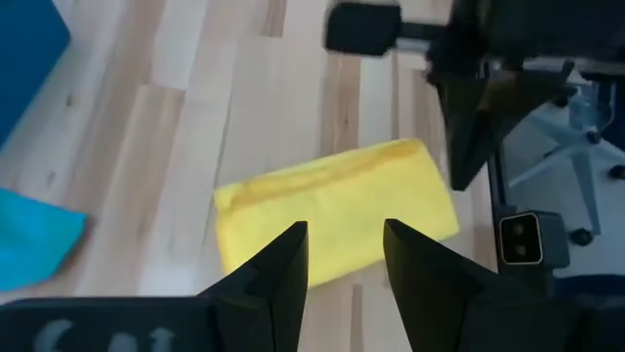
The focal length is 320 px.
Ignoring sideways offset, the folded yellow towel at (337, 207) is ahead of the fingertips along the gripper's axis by 155 millimeters.
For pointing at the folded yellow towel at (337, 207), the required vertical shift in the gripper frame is down.
